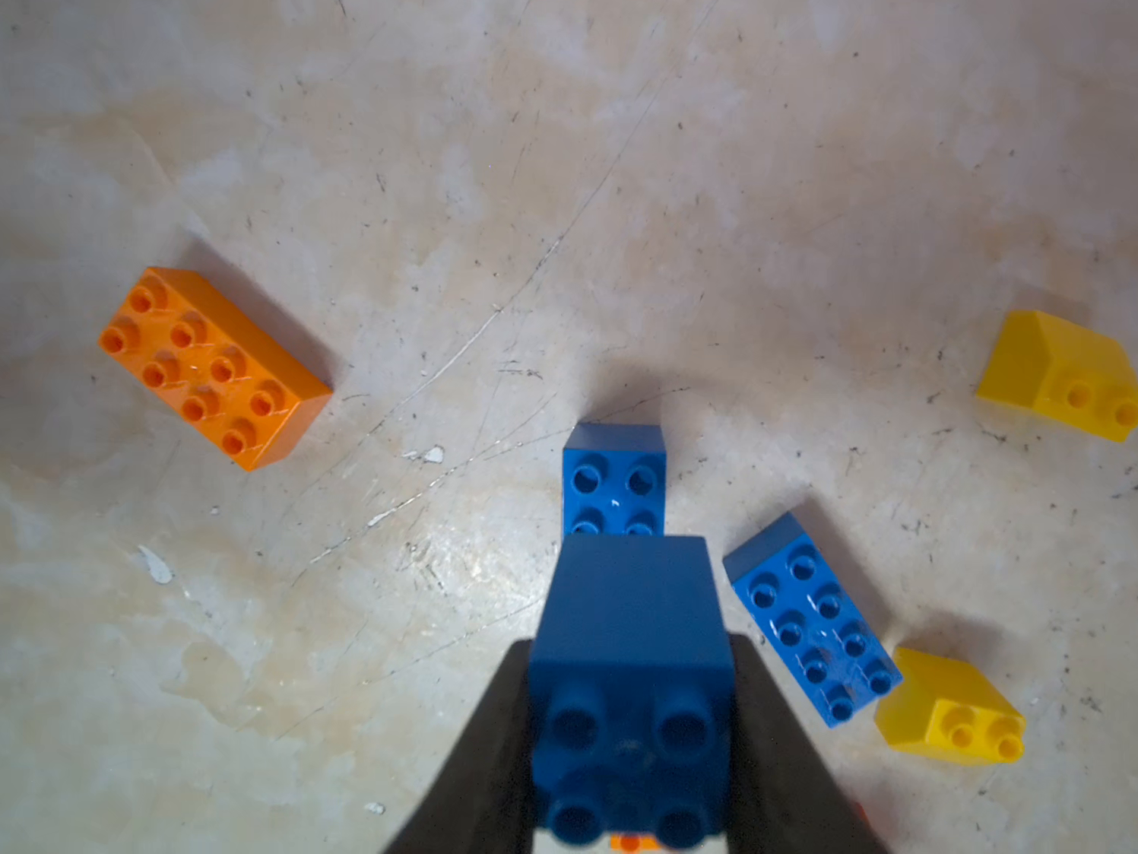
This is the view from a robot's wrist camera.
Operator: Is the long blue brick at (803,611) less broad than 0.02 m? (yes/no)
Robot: No.
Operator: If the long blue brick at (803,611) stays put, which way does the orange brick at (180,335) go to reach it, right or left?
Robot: Right.
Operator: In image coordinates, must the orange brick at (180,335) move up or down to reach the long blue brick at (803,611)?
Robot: Down.
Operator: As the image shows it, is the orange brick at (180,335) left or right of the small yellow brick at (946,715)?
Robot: Left.
